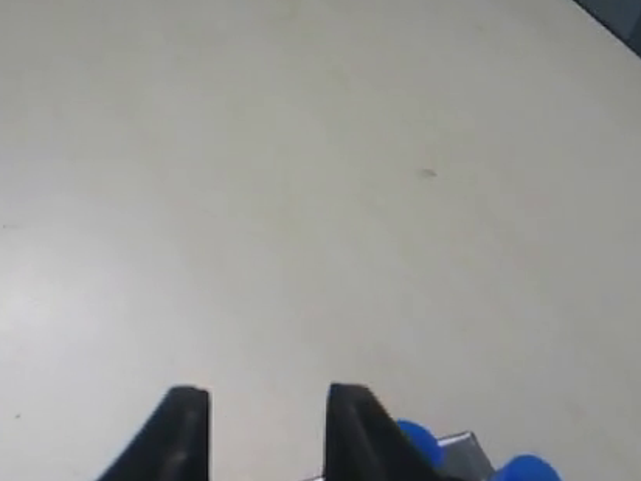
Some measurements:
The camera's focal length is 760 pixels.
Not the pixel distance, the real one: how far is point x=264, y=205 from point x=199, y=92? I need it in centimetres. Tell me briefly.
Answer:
Somewhere around 9.7cm.
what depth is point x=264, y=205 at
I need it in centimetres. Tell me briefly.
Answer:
Roughly 36.6cm from the viewpoint.
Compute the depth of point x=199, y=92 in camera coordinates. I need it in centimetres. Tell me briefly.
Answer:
42.4cm, roughly.
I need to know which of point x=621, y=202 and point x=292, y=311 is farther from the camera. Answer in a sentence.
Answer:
Point x=621, y=202 is more distant.
